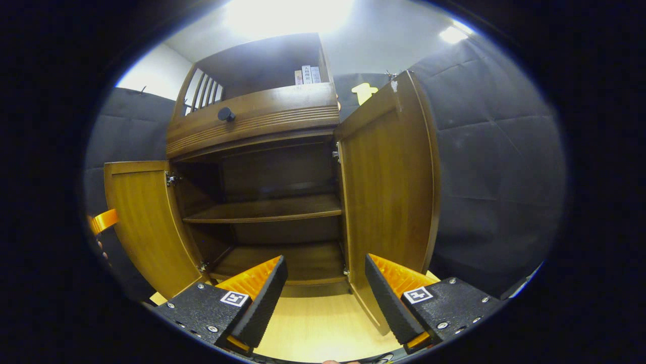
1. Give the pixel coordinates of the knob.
x=226, y=115
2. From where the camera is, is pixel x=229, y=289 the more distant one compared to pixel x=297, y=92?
no
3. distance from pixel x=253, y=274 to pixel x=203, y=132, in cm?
approx. 22.1 cm
